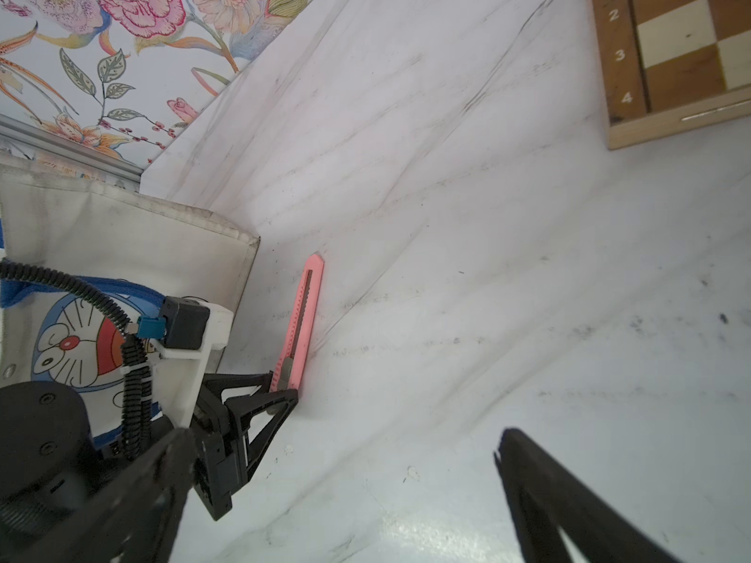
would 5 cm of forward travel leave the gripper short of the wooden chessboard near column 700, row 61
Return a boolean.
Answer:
true
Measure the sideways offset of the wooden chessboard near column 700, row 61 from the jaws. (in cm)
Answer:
right: 17.5 cm
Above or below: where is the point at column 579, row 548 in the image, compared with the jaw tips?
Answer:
below
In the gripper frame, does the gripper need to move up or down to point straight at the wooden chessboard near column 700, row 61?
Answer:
up
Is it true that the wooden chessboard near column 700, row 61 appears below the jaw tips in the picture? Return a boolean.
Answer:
false
